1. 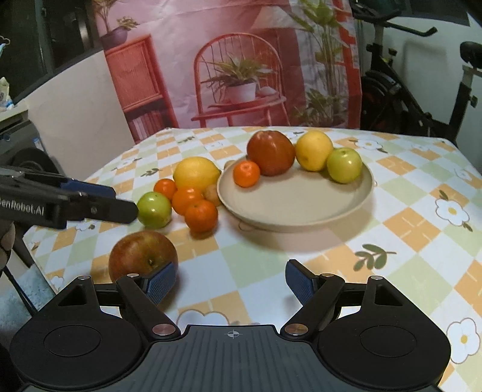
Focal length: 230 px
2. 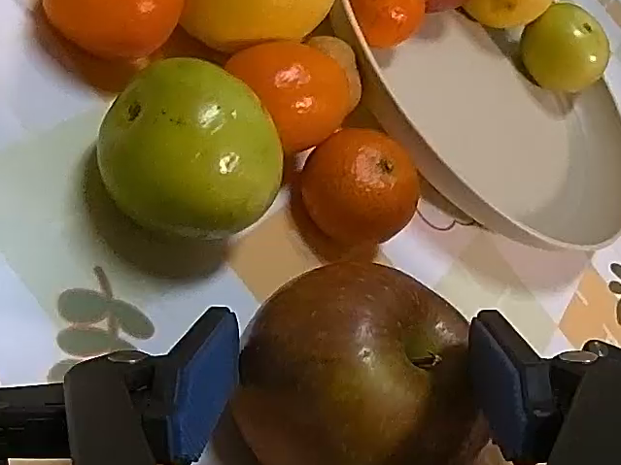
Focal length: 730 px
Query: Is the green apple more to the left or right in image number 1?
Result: right
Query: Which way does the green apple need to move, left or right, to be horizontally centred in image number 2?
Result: right
